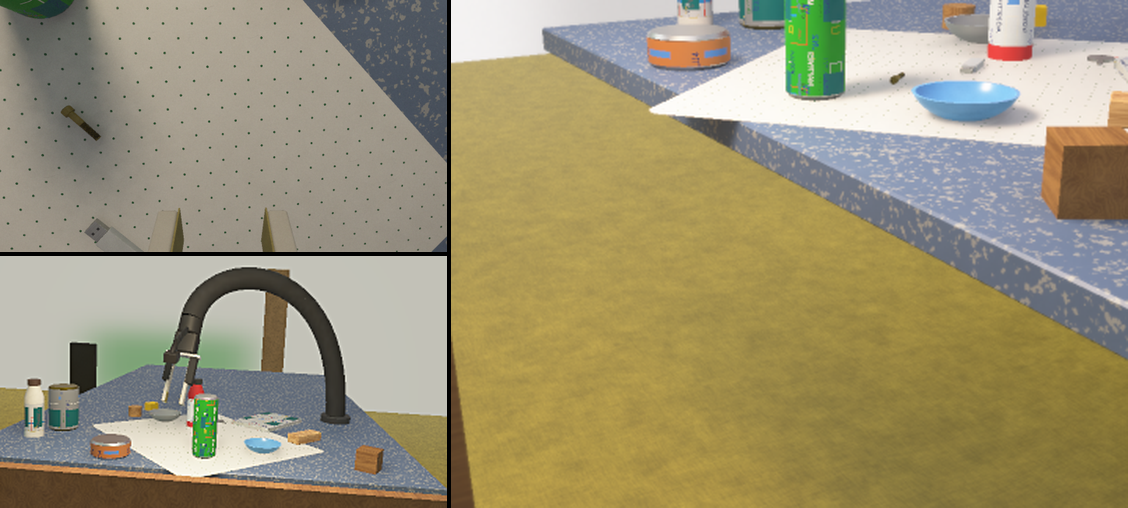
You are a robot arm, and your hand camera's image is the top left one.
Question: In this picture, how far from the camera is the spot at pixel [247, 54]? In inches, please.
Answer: Approximately 7.4 in.

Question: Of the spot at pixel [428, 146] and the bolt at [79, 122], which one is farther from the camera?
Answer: The spot at pixel [428, 146] lies farther out.

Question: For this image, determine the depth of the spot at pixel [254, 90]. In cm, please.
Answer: Looks like 19.3 cm.

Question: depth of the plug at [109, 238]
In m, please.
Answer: The depth is 0.191 m.

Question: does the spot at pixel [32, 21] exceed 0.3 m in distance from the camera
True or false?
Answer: false

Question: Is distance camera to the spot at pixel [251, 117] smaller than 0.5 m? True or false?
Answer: true

